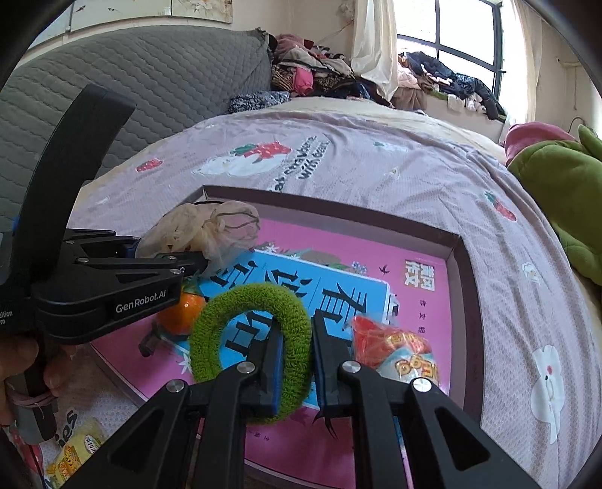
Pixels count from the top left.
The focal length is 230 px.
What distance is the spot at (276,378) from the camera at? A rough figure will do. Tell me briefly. Roughly 73 mm from the viewpoint.
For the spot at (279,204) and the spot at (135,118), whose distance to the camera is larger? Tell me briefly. I'd go with the spot at (135,118).
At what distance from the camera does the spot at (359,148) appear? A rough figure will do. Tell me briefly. Close to 400 mm.
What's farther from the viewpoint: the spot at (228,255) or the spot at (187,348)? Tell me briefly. The spot at (228,255), I'd say.
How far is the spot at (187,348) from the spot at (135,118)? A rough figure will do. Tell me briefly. 832 mm or so.
